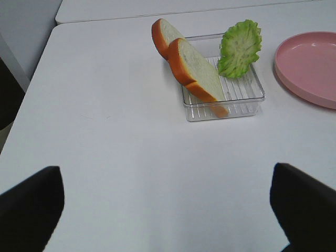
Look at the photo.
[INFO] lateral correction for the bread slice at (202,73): right
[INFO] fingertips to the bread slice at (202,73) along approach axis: 33.3 cm
